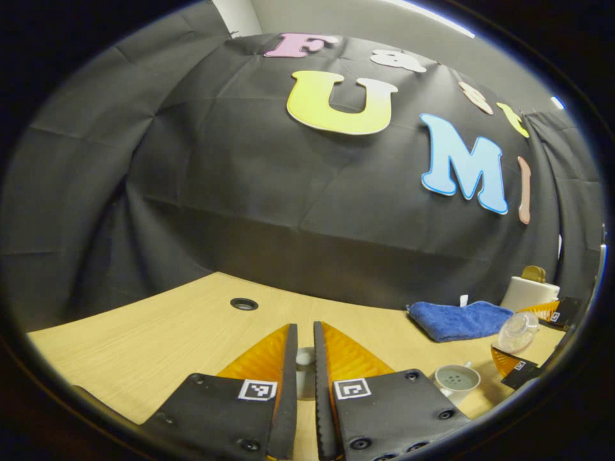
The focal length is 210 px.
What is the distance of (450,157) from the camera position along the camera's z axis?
483 millimetres

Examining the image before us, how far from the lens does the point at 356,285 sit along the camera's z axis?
52.1cm

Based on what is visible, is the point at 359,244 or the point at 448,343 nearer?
the point at 448,343

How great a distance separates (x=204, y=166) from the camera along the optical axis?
50.7 cm

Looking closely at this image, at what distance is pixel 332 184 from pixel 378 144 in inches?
7.77

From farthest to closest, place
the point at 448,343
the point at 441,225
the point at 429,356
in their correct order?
the point at 441,225 → the point at 448,343 → the point at 429,356

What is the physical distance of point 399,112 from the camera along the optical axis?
50.6 cm

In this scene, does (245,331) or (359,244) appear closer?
(245,331)

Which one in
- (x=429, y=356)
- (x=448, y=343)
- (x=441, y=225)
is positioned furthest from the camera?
(x=441, y=225)

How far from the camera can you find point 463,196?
0.479m

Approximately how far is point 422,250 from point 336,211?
0.267 meters

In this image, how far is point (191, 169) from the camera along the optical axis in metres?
0.506

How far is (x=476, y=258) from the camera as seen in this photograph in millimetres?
474

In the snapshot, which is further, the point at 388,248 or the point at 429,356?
the point at 388,248

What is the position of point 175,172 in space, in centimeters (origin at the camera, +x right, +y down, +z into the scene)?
(-39.7, -20.3, 50.0)

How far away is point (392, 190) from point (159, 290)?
777 mm

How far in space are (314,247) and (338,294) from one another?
16.5 cm

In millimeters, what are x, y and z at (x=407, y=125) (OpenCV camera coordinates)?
(312, -372, 503)

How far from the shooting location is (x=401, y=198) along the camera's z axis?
501 mm

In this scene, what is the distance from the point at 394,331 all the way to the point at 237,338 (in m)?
0.330

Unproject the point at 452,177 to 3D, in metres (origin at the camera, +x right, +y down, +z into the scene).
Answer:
(0.439, -0.186, 0.484)

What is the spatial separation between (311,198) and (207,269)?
0.380m

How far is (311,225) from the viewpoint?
0.511 metres
